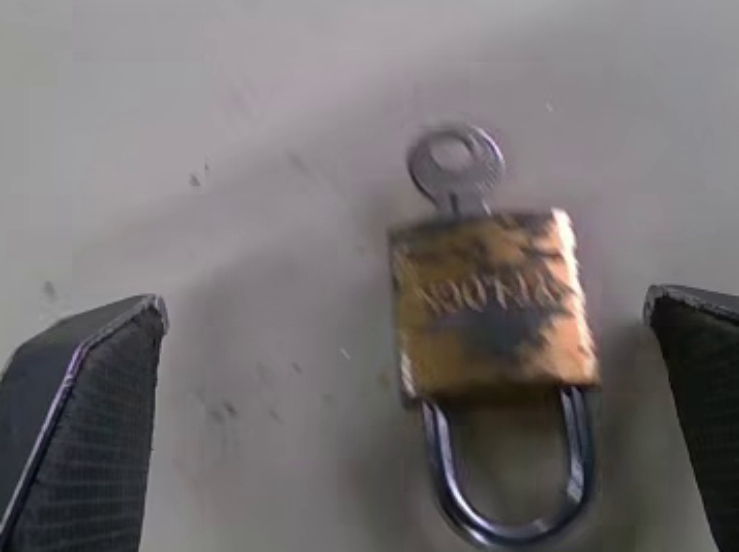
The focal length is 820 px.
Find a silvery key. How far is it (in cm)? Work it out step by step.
Pixel: (456, 172)
Edge pixels: (408, 168), (504, 168)
Size in pixels = 504 − 408 = 96 px
Actual size ≈ 1.3 cm
Depth = focal length × actual size ÷ size in pixels = 820 × 1.3 ÷ 96 = 11.1 cm
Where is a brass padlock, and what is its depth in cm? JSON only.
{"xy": [493, 331], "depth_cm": 9.7}
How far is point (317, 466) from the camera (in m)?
0.103
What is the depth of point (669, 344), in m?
0.099
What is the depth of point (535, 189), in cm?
11.1
